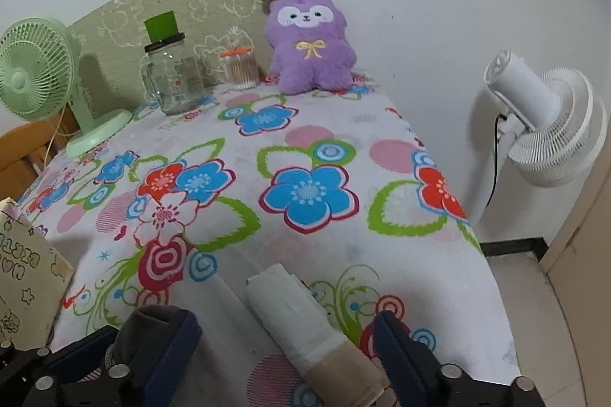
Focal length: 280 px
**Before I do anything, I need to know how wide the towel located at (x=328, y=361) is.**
2.8 cm

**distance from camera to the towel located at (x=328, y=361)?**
12.3 cm

